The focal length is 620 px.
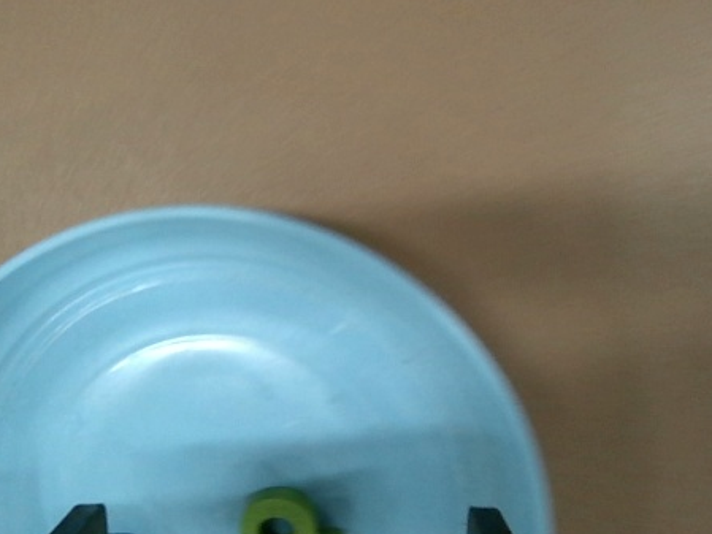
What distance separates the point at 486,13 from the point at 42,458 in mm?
197

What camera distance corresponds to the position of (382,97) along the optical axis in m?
0.19

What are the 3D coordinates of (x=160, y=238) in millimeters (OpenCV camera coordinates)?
(-56, -8, 175)

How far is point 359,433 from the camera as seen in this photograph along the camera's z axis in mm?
191

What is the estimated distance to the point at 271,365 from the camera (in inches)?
7.48

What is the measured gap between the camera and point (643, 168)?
7.46 inches

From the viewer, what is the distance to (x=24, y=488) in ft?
0.63

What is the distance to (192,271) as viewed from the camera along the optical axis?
0.604 ft

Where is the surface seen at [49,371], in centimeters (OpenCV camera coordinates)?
(-9.8, 3.3, 18.9)

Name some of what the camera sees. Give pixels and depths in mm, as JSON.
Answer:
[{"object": "blue plate", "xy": [3, 382], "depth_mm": 187}]

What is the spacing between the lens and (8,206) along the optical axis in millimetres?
194

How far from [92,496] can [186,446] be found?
1.46 inches

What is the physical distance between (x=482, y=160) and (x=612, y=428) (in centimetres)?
9.3

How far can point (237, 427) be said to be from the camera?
0.19 metres

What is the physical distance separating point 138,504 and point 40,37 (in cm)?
15.2
